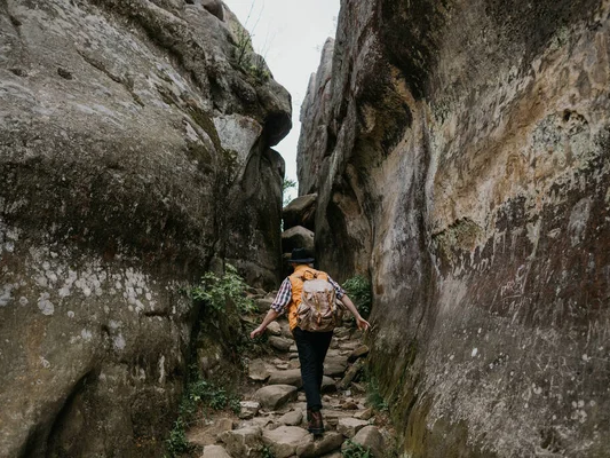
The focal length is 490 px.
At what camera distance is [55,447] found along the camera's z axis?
427 centimetres

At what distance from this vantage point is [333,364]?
7726mm

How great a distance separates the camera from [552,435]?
9.54 feet

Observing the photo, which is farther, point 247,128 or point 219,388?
point 247,128

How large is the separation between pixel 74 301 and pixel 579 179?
455 centimetres

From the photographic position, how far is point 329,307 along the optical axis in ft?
17.9

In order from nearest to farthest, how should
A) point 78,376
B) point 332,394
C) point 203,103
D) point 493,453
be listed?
point 493,453 < point 78,376 < point 332,394 < point 203,103

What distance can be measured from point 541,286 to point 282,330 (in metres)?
6.13

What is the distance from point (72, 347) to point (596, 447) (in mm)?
4248

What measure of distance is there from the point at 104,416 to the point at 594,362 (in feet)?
13.6

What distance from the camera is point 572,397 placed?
2.87 meters

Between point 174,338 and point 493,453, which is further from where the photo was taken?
point 174,338

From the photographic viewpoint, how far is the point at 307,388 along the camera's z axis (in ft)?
17.4

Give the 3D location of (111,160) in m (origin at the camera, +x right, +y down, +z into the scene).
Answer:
(-2.19, -0.77, 5.62)

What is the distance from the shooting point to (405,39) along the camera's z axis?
22.0ft

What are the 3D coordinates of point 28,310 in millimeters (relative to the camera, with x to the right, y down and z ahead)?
(-2521, 745, 4527)

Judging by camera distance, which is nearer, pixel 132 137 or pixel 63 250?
pixel 63 250

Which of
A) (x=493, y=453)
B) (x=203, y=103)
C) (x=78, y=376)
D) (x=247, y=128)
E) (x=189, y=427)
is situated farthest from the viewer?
(x=247, y=128)

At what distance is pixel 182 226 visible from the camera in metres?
6.48

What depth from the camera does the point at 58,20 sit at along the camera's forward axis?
6589 millimetres

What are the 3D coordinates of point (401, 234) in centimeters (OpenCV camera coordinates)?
(155, 8, 797)

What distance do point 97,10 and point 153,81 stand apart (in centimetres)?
139

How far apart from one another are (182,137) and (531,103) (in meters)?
4.63
